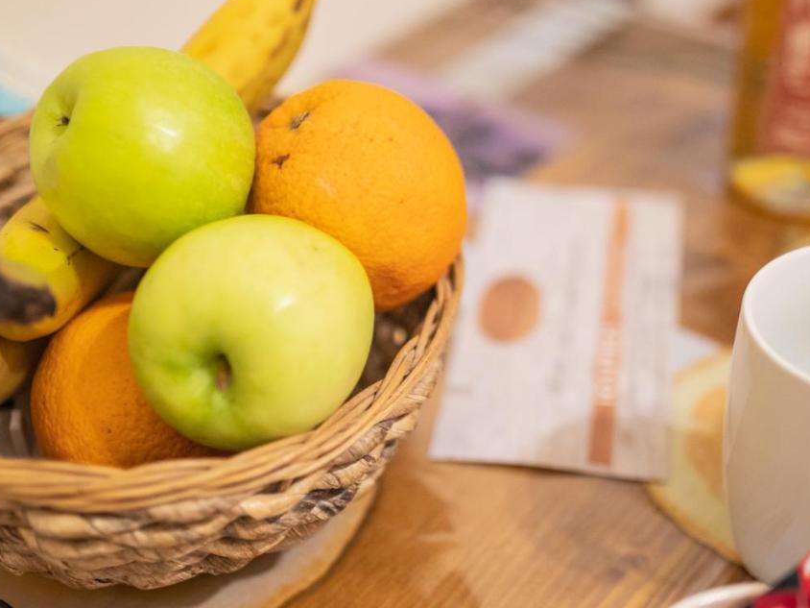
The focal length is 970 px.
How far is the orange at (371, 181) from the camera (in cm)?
44.2
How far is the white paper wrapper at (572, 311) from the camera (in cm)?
60.7
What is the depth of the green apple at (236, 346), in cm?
38.0
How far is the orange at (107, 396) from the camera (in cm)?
42.4
